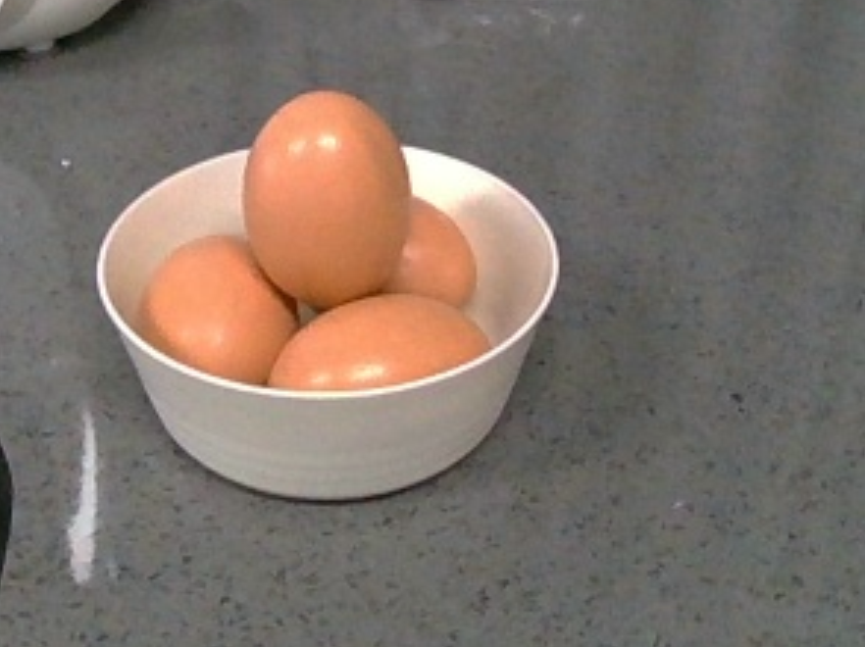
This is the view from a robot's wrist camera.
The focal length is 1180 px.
The estimated width of the brown egg @ (328, 180) is 1.6 inches.
